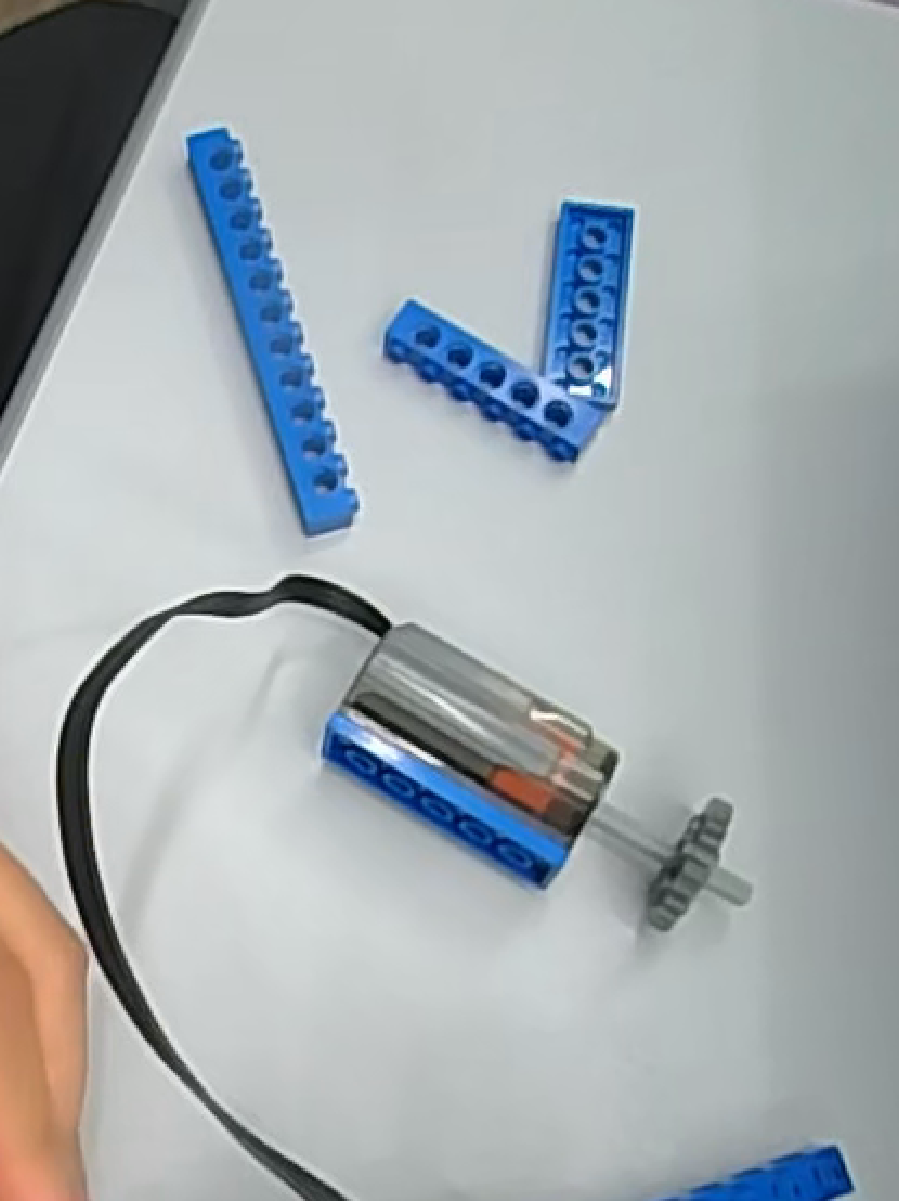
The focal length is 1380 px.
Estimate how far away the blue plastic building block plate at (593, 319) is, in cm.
29.3
